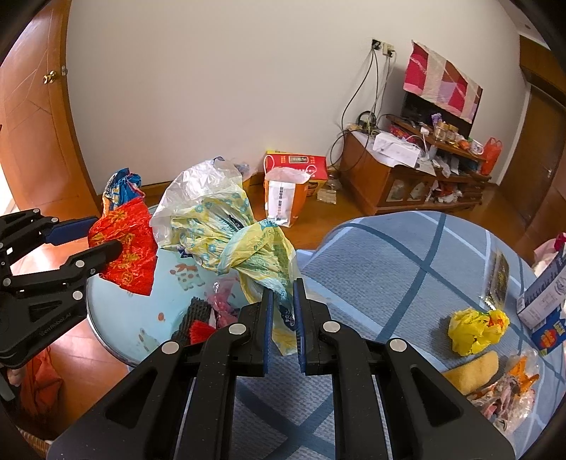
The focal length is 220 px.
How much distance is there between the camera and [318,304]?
9.2 cm

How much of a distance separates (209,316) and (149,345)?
131mm

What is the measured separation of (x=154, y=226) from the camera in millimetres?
130

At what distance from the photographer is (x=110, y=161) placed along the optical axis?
3.353ft

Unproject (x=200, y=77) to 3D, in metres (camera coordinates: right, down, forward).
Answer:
(-0.423, -0.818, 0.887)

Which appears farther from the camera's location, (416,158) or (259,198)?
(259,198)

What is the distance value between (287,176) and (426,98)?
1.105m

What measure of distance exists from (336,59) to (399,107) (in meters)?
0.597

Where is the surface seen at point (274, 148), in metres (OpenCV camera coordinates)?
(-0.036, -0.519, 1.296)

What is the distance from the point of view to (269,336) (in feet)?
0.252

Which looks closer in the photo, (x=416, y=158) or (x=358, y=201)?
(x=416, y=158)

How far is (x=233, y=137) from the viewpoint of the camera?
46.65 inches

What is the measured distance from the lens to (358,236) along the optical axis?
23.6cm

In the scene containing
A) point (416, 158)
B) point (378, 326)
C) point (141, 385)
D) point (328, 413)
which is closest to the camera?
point (141, 385)

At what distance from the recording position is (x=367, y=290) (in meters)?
0.185

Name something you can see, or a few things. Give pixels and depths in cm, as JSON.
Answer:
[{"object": "blue plaid bed", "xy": [389, 262], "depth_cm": 21.0}, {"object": "cluttered wooden TV cabinet", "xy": [389, 176], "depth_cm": 102.6}, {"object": "plain white wall", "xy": [219, 88], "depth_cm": 96.3}]

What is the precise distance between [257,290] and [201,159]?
1.295 metres

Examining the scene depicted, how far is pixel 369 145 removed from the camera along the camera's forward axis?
109.2 centimetres
